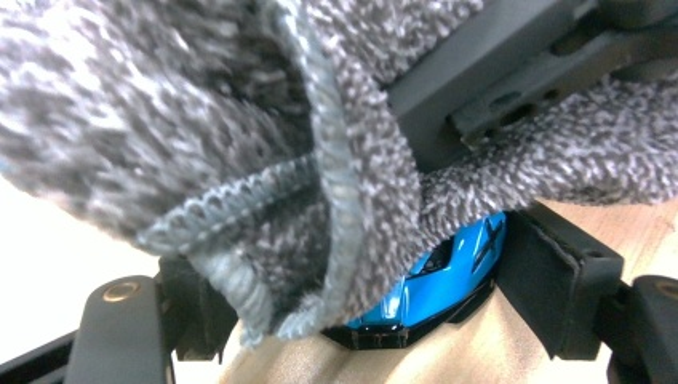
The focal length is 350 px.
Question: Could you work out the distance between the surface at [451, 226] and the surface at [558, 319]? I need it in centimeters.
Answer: 3.3 centimeters

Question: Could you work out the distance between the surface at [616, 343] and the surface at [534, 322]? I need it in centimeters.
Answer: 1.8 centimeters

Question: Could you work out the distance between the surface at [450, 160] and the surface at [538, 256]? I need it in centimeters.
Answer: 3.7 centimeters

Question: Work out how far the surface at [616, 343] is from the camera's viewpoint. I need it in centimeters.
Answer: 6.7 centimeters

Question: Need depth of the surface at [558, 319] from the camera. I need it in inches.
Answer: 2.9 inches

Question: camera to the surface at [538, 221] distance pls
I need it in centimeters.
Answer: 8.4 centimeters

